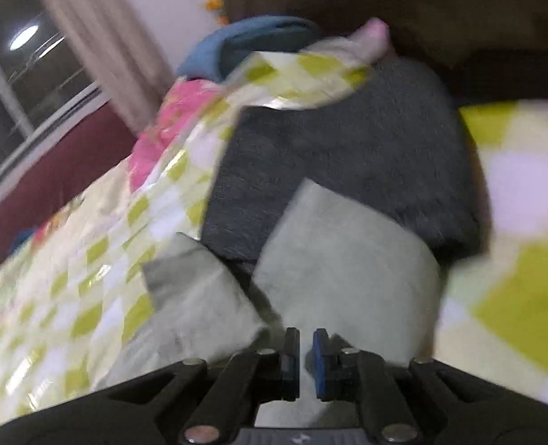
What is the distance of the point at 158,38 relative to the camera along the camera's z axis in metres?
1.936

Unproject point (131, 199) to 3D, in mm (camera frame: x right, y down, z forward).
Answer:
(-284, -50, 626)

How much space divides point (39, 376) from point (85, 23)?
2152mm

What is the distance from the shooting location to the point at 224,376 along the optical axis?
8.0cm

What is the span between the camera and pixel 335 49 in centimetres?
50.8

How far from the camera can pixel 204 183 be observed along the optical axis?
1.489ft

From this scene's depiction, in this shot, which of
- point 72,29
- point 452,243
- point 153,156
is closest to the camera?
point 452,243

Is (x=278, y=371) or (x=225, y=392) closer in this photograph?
(x=225, y=392)

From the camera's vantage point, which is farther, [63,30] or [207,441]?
[63,30]

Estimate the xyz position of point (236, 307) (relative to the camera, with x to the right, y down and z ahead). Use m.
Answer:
(-0.020, 0.044, 0.173)

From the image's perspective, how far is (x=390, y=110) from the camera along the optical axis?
25.5 centimetres

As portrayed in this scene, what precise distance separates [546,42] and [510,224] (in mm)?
300

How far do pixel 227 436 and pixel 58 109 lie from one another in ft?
8.497

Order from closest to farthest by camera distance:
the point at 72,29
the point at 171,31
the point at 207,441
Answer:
the point at 207,441, the point at 72,29, the point at 171,31

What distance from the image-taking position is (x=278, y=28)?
1.753 ft

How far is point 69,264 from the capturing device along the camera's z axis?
0.577 metres

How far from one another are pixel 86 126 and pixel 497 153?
223.5 cm

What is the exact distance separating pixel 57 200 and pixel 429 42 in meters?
2.211

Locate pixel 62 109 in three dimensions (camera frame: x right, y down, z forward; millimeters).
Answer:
(-1479, -818, 1915)

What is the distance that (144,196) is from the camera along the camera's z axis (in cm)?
58.5

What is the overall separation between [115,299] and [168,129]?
1.422 ft

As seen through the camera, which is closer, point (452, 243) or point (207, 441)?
point (207, 441)

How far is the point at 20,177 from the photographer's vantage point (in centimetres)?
186.3
